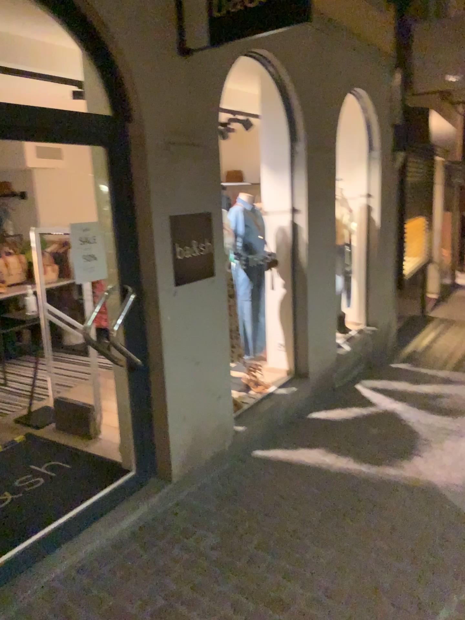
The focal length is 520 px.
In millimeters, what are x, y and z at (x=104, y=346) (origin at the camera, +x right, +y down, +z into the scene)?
(-797, 270, 3234)

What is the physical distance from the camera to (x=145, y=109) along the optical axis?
2639 mm

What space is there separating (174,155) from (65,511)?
2.03 m

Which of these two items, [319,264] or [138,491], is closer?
[138,491]

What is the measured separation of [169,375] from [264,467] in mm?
1039

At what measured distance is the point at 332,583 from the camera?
7.70 ft

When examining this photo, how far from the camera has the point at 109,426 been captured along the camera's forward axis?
12.2 feet

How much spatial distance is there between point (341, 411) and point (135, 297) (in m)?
2.42

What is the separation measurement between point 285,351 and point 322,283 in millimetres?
698

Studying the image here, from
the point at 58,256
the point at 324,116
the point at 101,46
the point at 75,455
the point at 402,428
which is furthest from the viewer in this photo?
the point at 324,116

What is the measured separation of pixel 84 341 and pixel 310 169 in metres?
2.30

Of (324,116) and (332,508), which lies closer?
(332,508)

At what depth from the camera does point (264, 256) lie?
13.8ft

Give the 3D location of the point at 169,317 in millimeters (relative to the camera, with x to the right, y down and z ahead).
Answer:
(-353, 80, 2947)

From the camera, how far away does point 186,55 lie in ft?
9.45

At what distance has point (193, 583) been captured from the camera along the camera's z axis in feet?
7.69

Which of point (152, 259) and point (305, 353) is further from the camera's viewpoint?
point (305, 353)

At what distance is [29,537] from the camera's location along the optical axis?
2510 mm

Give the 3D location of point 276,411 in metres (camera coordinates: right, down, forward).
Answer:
(0.36, 0.87, 4.13)

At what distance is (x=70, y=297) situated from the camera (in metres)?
3.80

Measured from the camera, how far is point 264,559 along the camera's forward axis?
2516 millimetres

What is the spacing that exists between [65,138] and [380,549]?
2.51m

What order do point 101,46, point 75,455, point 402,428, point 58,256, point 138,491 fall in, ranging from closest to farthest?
point 101,46 → point 138,491 → point 75,455 → point 58,256 → point 402,428
